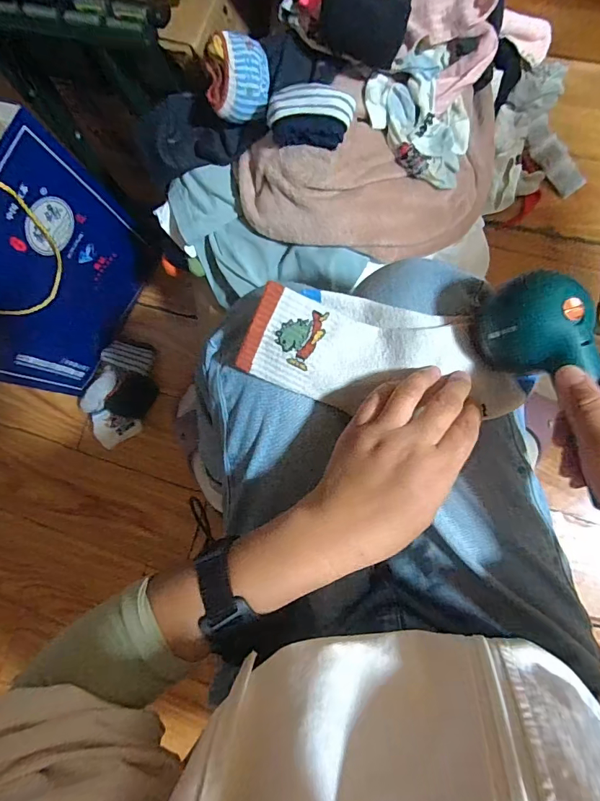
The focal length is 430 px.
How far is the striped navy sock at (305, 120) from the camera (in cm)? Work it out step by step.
Opposite edges: (266, 116), (354, 116)
Physical size: about 9.4 cm
Size in the image = 354 - 266 = 88 px
Depth = focal length * physical size / size in the image = 430 * 9.4 / 88 = 45.9 cm
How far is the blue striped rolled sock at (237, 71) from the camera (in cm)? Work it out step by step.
Opposite edges: (237, 32), (237, 124)
Physical size: about 10.0 cm
Size in the image = 124 - 32 = 92 px
Depth = focal length * physical size / size in the image = 430 * 10.0 / 92 = 46.7 cm
